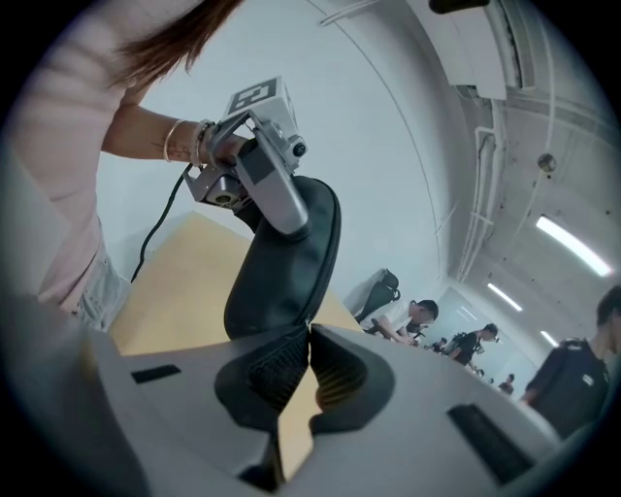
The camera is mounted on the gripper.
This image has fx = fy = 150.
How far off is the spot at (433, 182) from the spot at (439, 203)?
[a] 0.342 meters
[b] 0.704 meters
[a] 0.342 meters

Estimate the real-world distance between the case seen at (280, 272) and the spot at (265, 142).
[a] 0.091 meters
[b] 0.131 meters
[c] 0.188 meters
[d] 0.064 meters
[a] 0.091 meters

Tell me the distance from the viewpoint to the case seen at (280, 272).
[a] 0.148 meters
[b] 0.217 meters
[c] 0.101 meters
[c] 0.101 meters

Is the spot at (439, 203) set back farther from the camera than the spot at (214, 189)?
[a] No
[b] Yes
[b] Yes

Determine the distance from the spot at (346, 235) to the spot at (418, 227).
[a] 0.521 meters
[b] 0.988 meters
[b] 0.988 meters

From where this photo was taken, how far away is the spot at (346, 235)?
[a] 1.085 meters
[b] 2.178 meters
[a] 1.085 meters

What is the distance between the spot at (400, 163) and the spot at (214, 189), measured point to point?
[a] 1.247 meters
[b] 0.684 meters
[a] 1.247 meters

